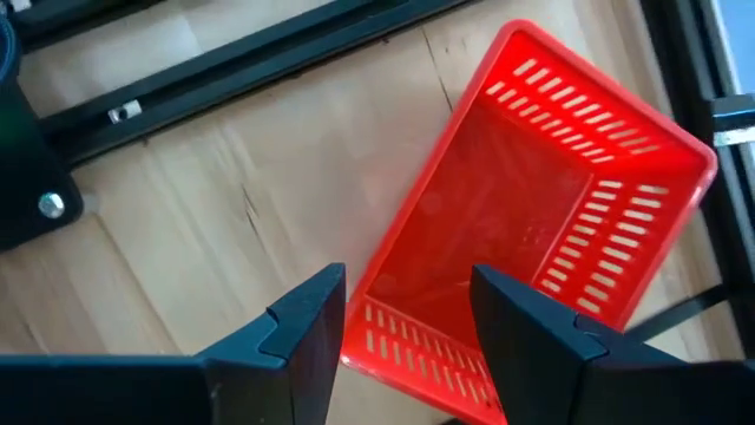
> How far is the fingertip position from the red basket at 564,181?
About 0.150 meters from the red basket at 564,181.
